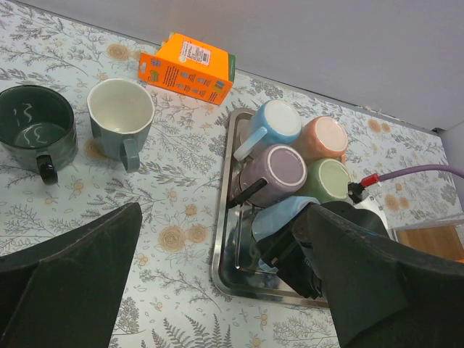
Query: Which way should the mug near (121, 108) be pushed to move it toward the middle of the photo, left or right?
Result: right
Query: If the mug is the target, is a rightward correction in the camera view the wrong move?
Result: yes
